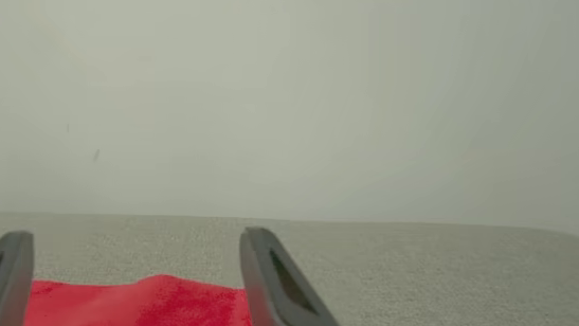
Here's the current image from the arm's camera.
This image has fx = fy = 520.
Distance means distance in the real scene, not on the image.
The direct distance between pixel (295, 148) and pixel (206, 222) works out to 0.20 m.
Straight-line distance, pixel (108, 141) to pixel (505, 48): 0.43 m.
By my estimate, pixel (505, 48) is 0.62 m from the camera.
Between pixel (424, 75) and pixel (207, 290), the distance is 0.40 m.
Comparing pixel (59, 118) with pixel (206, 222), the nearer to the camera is pixel (206, 222).
